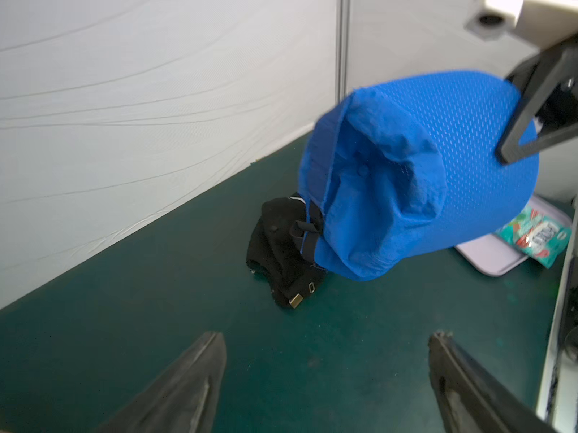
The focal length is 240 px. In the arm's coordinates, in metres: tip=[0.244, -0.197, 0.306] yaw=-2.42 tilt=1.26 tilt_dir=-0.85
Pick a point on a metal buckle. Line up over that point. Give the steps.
Metal buckle: at (295, 300)
Going straight down, the gripper lands at: (327, 431)
Gap right in the picture ≈ -0.052 m
Gap up in the picture ≈ 0.153 m
Picture right, in the arm's axes = (cos(yaw), sin(yaw)) = (cos(-2.42), sin(-2.42)) = (-0.751, -0.661)
Picture up, in the arm's axes = (-sin(yaw), cos(yaw)) = (0.661, -0.751)
Move = gap right × picture right + gap up × picture up = -0.052 × (-0.751, -0.661) + 0.153 × (0.661, -0.751) = (0.140, -0.081) m
Target = tip + move = (0.244, -0.197) + (0.140, -0.081) = (0.384, -0.278) m
Distance to move = √(0.140² + (-0.081)²) = 0.162 m
Lined up before moving (within 0.02 m)? 0.162 ≥ 0.02, so no
